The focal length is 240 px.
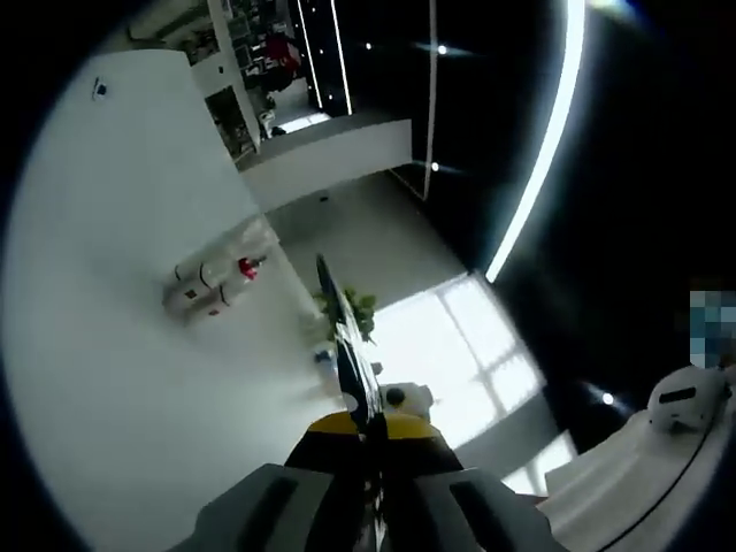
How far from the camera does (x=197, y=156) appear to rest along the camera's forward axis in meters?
0.440

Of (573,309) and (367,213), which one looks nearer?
(573,309)

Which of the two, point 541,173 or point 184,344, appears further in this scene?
point 541,173

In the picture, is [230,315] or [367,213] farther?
[367,213]

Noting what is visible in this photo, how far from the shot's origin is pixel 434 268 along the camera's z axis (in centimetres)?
286.8

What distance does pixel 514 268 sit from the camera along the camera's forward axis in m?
2.585

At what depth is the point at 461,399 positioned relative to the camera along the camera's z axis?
219.3 cm

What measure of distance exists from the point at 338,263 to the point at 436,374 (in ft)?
5.590

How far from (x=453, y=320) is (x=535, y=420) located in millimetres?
1512

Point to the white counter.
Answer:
(104,380)

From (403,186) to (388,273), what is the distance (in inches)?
63.98

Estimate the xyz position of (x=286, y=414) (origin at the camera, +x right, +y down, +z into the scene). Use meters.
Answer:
(-0.212, 0.269, 0.499)

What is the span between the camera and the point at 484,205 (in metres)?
2.607

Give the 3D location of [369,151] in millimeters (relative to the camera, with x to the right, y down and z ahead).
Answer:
(-88, -1761, 2486)

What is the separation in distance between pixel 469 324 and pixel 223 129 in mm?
4132

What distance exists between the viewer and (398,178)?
3588mm

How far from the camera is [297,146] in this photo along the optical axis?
2.142 meters

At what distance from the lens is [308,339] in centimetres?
110.8
